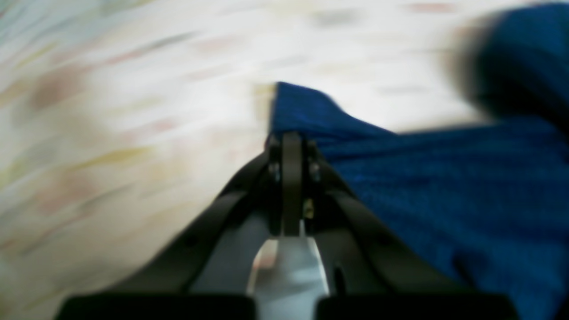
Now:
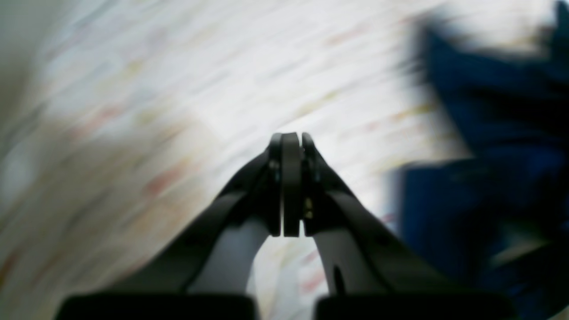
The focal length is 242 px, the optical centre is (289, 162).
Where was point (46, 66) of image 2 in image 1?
out of view
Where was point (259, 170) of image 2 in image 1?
on the gripper
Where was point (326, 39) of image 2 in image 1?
hidden
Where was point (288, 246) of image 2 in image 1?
out of view
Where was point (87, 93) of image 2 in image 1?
out of view
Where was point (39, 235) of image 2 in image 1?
out of view
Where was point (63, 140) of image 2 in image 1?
out of view
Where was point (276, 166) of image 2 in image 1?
on the gripper
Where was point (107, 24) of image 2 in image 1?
out of view
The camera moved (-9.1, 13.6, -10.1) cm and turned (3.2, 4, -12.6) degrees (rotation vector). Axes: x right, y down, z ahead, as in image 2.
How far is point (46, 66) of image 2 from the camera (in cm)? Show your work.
Same point in image 1: out of view, so can't triangulate
Depth ≈ 17.3 cm
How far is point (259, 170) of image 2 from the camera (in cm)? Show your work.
Same point in image 1: it moves with the camera, so can't triangulate
Depth ≈ 9.5 cm
